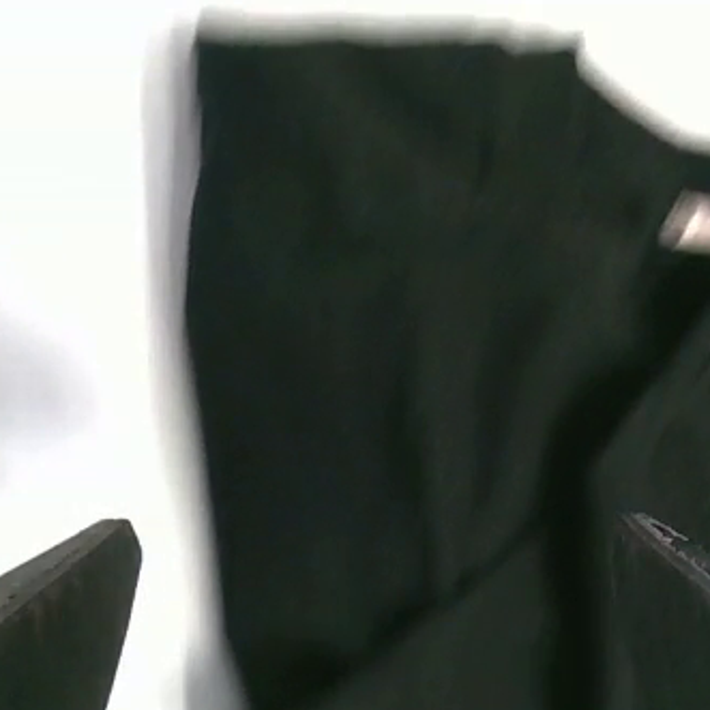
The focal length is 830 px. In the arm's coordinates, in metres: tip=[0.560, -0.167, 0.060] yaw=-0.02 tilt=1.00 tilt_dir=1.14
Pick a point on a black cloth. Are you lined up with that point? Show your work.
Black cloth: pixel (460, 357)
Where the gripper would land if lowered straight down: (276, 519)
Offset right in the picture ≈ 0.046 m
Offset up in the picture ≈ 0.037 m
Picture right, in the arm's axes = (cos(yaw), sin(yaw)) = (cos(-0.02), sin(-0.02)) = (1.000, -0.020)
Picture up, in the arm's axes = (-sin(yaw), cos(yaw)) = (0.020, 1.000)
Move = offset right · picture right + offset up · picture up = 0.046 · (1.000, -0.020) + 0.037 · (0.020, 1.000) = (0.047, 0.036) m
Target = tip + move = (0.560, -0.167) + (0.047, 0.036) = (0.607, -0.131) m
Distance to move = √(0.047² + 0.036²) = 0.059 m
Lined up (within 0.02 m)? 0.059 ≥ 0.02, so no
